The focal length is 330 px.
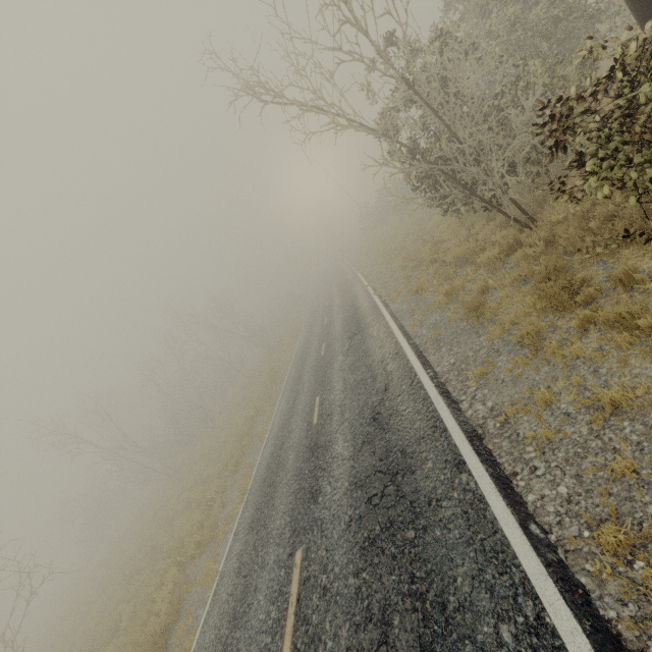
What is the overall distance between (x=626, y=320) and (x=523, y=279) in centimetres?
285

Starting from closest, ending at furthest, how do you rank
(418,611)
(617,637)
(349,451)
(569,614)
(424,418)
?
(617,637), (569,614), (418,611), (424,418), (349,451)

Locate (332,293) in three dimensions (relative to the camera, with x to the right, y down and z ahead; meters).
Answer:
(0.60, -2.90, 29.45)

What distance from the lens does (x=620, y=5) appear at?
9938mm

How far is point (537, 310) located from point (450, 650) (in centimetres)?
502

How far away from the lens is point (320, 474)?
740 cm

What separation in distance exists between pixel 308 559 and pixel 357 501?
1.28m

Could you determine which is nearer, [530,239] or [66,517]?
[530,239]

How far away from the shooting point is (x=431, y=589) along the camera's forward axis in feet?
11.8

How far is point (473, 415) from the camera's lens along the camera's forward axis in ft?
17.1

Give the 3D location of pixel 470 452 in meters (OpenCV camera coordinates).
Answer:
(2.03, 1.78, 4.59)

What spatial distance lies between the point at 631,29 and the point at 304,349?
1855 cm

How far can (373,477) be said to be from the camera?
5.81 meters

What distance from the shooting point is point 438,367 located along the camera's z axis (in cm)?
705

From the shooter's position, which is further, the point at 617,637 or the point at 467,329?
the point at 467,329

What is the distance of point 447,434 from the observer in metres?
5.18

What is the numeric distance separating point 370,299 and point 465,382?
10.6 metres

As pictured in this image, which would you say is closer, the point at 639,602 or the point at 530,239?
the point at 639,602

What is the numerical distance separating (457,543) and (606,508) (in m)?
1.53

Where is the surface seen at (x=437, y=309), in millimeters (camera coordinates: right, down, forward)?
(3136, -473, 9164)

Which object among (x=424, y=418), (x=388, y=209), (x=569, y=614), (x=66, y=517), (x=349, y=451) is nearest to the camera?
(x=569, y=614)
